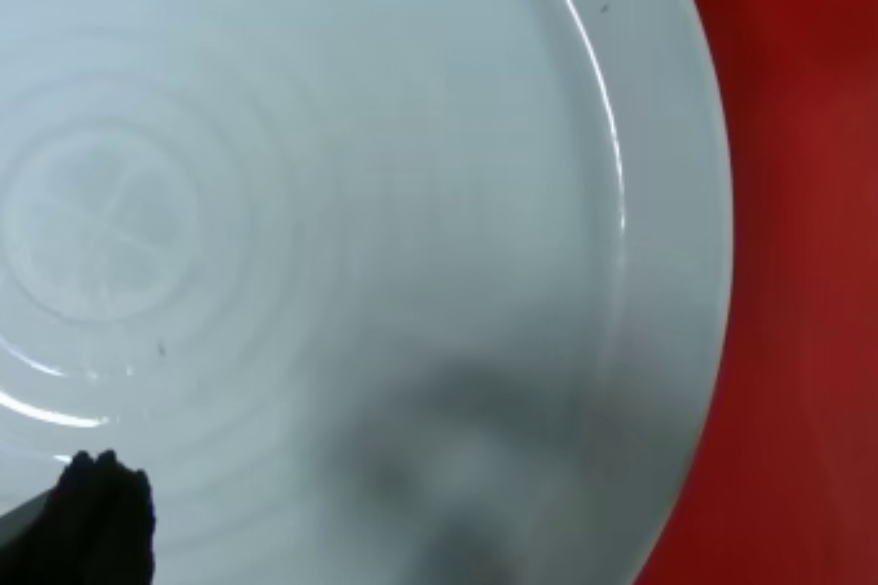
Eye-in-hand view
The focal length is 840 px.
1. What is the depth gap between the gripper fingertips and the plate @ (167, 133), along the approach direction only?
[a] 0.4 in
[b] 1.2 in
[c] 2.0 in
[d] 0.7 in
[c] 2.0 in
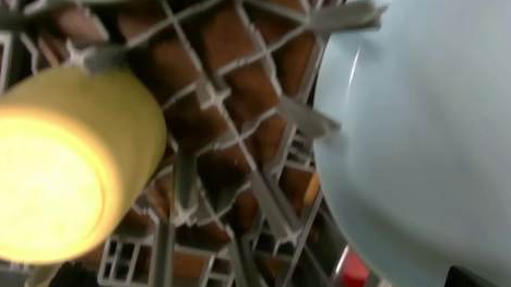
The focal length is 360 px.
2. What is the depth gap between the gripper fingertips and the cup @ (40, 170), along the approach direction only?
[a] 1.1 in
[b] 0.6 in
[a] 1.1 in
